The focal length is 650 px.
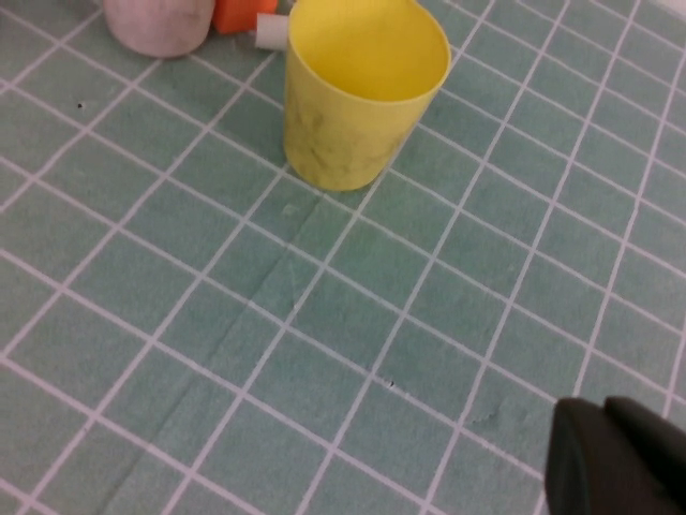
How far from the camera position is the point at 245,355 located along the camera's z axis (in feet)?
1.01

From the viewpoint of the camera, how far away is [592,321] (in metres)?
0.36

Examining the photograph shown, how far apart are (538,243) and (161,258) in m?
0.21

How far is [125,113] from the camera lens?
0.36m

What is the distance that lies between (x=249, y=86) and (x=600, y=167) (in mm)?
230

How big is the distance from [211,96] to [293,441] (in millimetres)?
203

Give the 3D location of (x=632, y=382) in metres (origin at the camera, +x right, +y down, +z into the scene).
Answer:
(0.160, 0.063, 0.351)

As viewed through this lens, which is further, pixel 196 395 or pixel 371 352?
pixel 371 352

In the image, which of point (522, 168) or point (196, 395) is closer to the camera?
point (196, 395)

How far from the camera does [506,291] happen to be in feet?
1.18

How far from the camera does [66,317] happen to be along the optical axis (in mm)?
297

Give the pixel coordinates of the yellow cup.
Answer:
(359, 90)

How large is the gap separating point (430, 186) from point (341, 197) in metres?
0.06

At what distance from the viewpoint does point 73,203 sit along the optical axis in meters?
0.32

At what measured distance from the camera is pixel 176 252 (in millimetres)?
324

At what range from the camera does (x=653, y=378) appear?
0.36m

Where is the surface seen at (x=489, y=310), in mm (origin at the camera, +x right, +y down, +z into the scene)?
(83, 24, 351)
